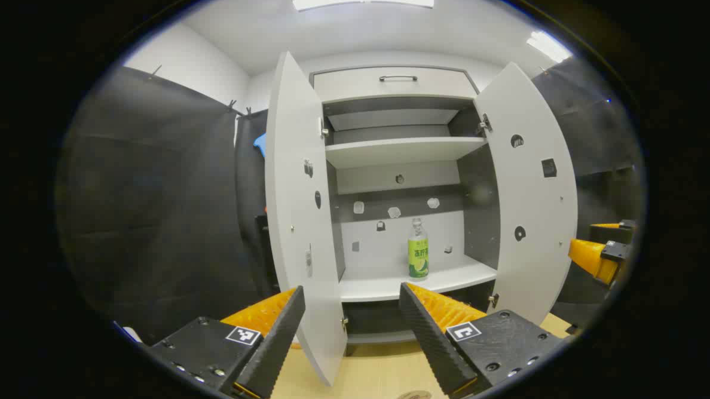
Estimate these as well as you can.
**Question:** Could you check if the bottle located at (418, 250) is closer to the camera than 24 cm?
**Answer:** no

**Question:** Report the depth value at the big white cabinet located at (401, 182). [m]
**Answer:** 0.696 m

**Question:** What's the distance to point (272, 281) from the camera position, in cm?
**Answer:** 93.8 cm

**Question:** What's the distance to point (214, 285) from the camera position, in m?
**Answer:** 0.636 m

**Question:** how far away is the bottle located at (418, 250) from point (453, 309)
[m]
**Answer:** 0.441 m

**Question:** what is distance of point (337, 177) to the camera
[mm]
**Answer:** 713 mm

